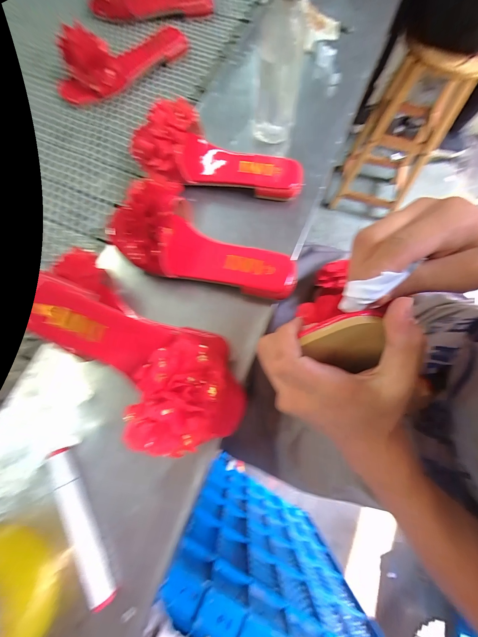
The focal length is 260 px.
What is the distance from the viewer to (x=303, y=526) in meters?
0.785

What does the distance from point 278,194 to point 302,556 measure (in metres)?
0.738

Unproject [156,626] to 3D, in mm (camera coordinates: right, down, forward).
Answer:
(-100, 375, 321)

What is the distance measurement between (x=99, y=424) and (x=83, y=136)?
0.478 metres

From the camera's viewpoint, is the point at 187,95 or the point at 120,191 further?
the point at 187,95

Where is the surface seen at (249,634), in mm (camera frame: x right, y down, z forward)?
(13, 409, 340)

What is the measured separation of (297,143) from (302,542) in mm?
877

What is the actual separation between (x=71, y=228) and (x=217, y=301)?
0.262m

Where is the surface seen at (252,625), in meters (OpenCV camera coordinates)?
(0.018, 0.402, 0.345)

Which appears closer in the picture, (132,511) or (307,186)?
(132,511)

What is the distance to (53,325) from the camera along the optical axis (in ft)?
0.851

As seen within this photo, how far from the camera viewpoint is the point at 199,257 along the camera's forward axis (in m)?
0.332

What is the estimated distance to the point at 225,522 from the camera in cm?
52.9

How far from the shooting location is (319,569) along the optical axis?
0.566 metres

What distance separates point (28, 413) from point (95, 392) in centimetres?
7.5

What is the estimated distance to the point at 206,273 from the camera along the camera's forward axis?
33.4cm

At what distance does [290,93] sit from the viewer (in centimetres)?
37.4

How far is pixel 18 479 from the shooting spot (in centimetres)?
28.4

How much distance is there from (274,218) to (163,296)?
19.9 cm

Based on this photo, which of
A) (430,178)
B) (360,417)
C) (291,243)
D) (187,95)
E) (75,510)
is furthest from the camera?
(430,178)

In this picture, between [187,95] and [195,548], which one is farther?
[187,95]

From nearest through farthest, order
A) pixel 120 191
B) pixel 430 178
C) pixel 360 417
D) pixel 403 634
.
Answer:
pixel 360 417, pixel 120 191, pixel 403 634, pixel 430 178

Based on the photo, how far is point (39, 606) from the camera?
247 millimetres
